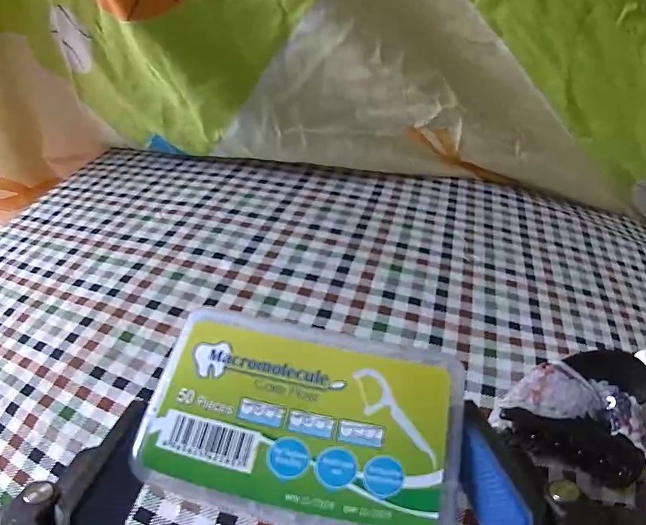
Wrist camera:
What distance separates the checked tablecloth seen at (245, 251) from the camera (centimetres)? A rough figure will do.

24 cm

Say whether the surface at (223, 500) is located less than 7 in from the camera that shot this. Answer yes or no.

yes

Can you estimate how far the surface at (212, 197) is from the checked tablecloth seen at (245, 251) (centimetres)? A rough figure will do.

7 cm

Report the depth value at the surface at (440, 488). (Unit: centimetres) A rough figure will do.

8 cm

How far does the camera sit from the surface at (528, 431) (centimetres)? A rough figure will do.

13 cm

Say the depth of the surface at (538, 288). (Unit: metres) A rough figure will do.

0.23 m

